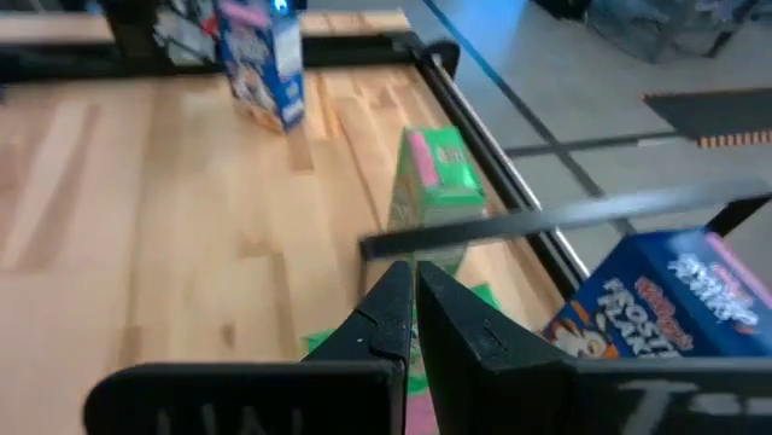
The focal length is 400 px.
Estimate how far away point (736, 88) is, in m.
2.590
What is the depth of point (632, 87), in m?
2.477
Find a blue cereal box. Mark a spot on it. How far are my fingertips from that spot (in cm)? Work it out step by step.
Where the fingertips would meet: at (419, 283), depth ≈ 10.9 cm
Blue cereal box: at (258, 28), depth ≈ 36.7 cm
Forward = object depth − fingertip depth = 36.7 − 10.9 = 25.8 cm
Right of the fingertips ≈ -12.5 cm
Down from the fingertips ≈ -19.4 cm
Straight-line distance = √(forward² + right² + down²) = √(25.8² + (-12.5)² + (-19.4)²) = 34.6 cm
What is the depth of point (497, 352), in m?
0.061
